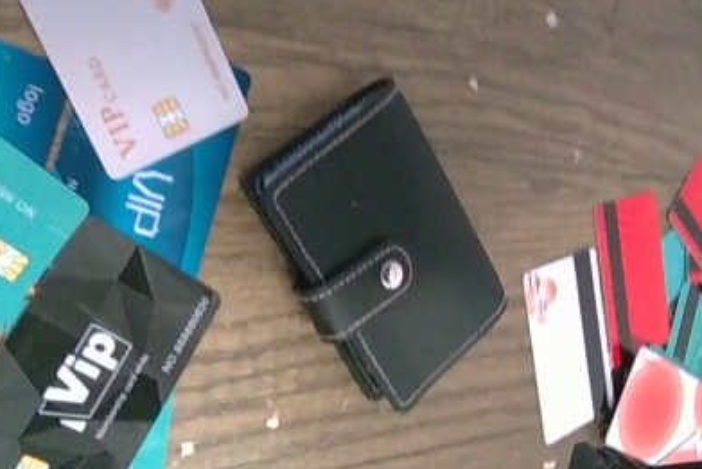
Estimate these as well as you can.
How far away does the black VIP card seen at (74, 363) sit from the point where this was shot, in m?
Roughly 0.213 m
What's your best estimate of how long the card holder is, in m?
Roughly 0.108 m
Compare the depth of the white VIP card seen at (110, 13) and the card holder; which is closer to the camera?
The white VIP card
